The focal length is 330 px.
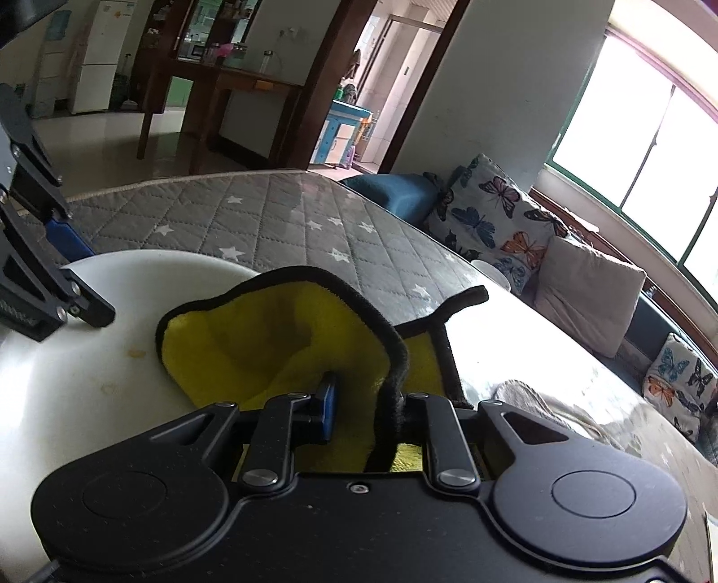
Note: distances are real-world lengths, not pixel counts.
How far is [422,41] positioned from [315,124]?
7.758 feet

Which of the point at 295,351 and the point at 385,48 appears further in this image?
the point at 385,48

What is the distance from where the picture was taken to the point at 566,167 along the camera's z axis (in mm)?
1977

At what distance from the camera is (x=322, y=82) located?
6.517 feet

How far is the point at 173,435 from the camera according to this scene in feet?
0.224

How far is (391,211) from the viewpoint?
1.178m

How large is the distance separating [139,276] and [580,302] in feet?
5.517

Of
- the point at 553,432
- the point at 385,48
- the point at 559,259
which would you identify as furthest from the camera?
the point at 385,48

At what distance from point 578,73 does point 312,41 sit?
174.2 cm

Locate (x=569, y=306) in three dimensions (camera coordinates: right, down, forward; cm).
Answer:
(100.8, 4.0, 137.7)

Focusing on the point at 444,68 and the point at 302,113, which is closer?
the point at 444,68

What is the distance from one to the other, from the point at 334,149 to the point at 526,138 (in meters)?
2.010

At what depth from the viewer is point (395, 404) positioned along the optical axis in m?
0.098

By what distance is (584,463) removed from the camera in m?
0.052

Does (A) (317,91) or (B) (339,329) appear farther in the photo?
(A) (317,91)

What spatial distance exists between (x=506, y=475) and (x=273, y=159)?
2.525 metres

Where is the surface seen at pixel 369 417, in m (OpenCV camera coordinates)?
(0.004, 0.040, 0.107)

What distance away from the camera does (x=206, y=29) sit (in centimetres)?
282.2

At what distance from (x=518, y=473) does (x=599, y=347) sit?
68.86 inches

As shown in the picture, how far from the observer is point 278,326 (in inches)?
6.10

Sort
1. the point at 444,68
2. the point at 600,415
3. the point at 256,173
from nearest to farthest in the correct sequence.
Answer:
the point at 600,415, the point at 256,173, the point at 444,68

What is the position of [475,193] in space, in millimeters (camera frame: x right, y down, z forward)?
(564, -504, 1500)

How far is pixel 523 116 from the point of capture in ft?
4.847
